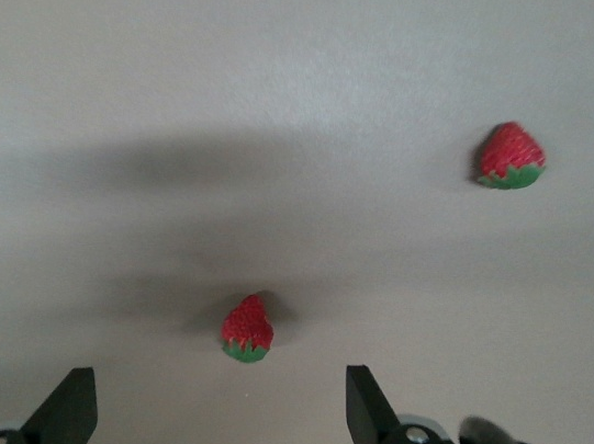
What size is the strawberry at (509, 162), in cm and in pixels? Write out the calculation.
True size ≈ 3.2 cm
Edges: (488, 142), (530, 183)
Size in the image = √((530 − 488)² + (183 − 142)²) = 59 px
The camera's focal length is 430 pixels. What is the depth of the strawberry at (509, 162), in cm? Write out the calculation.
Depth = focal length × true size / size in the image = 430 × 3.2 / 59 = 23.3 cm
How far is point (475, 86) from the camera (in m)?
0.24
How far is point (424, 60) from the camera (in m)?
0.24
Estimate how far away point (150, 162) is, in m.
0.26
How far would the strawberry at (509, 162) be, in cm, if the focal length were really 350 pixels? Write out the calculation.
Depth = focal length × true size / size in the image = 350 × 3.2 / 59 = 19.0 cm
